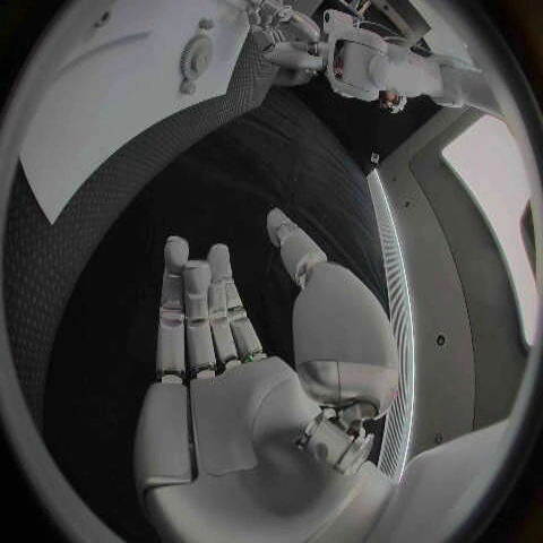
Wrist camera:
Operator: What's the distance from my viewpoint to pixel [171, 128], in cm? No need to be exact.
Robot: roughly 19 cm
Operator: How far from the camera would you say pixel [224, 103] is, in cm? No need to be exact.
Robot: roughly 31 cm
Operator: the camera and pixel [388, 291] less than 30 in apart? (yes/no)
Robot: no
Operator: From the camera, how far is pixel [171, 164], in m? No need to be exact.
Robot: roughly 0.27 m
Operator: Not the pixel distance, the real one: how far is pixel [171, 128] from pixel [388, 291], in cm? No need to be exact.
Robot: roughly 222 cm
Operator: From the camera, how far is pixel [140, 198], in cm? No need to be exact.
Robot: roughly 21 cm
